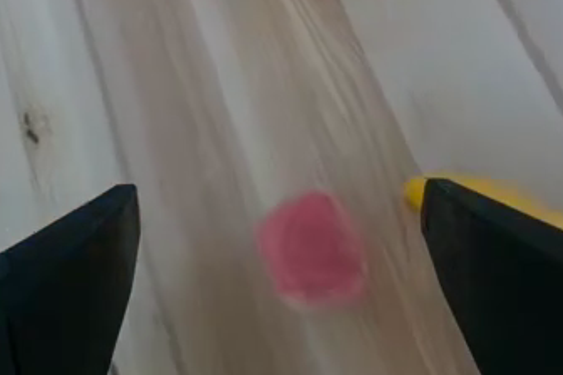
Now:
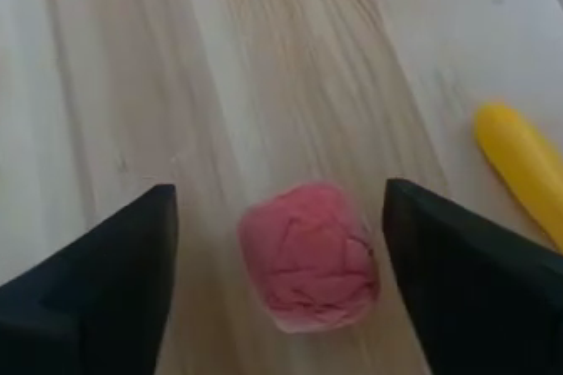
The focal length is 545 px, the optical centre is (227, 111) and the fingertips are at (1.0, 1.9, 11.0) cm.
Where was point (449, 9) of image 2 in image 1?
[420, 39]
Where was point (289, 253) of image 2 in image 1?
[294, 248]
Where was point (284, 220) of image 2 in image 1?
[290, 222]
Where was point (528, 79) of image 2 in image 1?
[490, 96]
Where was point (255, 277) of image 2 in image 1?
[271, 269]
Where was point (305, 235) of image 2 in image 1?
[306, 233]
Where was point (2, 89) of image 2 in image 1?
[62, 132]
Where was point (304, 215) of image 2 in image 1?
[304, 218]
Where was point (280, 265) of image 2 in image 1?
[288, 258]
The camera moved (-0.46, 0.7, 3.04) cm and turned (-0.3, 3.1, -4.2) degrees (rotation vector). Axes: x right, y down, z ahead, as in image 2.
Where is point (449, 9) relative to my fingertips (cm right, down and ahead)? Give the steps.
In image 1: (420, 39)
Lens distortion: small
Without the rotation = (420, 39) rotated by (0.3, -3.1, 4.2) degrees = (392, 50)
Disparity in x = 392 - 449 = -57 px
Pixels from centre = 392 - 227 = 165 px
Depth = (focal length * move right - pixels from centre * move ahead) / disparity = (545 * (-0.46) - 165 * 3.04) / (-57) = (-250.7 - 501.6) / (-57) = -752.3 / (-57) = 13.2 cm
Right of the camera = (x - centre x) * depth / focal length = (449 - 227) * 13.2 / 545 = 5.4 cm
Down from the camera = (y - centre y) * depth / focal length = (9 - 111) * 13.2 / 545 = -2.5 cm
From the fingertips = (right, down, depth) - fingertips = (5.4, -2.5, 13.2) - (1.0, 1.9, 11.0) = (4.4, -4.4, 2.2) cm
Would the fingertips close on that exact spot? no
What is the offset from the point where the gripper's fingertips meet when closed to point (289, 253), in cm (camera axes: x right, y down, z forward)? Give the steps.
In image 1: (294, 248)
Lens distortion: small
Without the rotation = (294, 248) rotated by (0.3, -3.1, 4.2) degrees = (254, 248)
Disparity in x = 254 - 289 = -35 px
Pixels from centre = 254 - 227 = 27 px
Depth = (focal length * move right - pixels from centre * move ahead) / disparity = (545 * (-0.46) - 27 * 3.04) / (-35) = (-250.7 - 82.08) / (-35) = -332.78 / (-35) = 9.5 cm
Right of the camera = (x - centre x) * depth / focal length = (289 - 227) * 9.5 / 545 = 1.1 cm
Down from the camera = (y - centre y) * depth / focal length = (253 - 111) * 9.5 / 545 = 2.5 cm
From the fingertips = (right, down, depth) - fingertips = (1.1, 2.5, 9.5) - (1.0, 1.9, 11.0) = (0.1, 0.6, -1.5) cm
Would the fingertips close on that exact spot? yes
